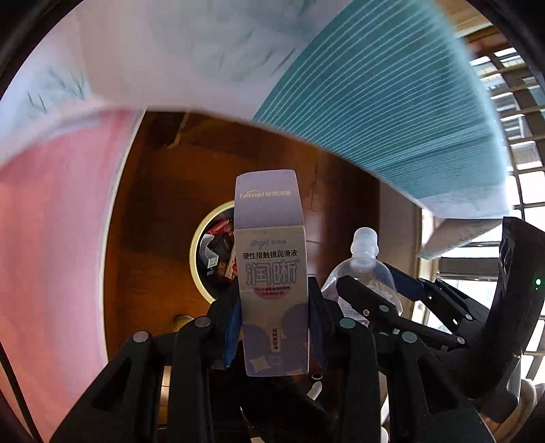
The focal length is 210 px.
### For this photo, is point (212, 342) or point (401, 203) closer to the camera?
point (212, 342)

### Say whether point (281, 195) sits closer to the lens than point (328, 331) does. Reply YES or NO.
NO

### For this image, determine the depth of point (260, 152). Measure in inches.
27.4 inches

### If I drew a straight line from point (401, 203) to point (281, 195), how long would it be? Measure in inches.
31.4 inches

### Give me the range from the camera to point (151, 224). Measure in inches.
21.4 inches

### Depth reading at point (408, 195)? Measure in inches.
9.1 inches

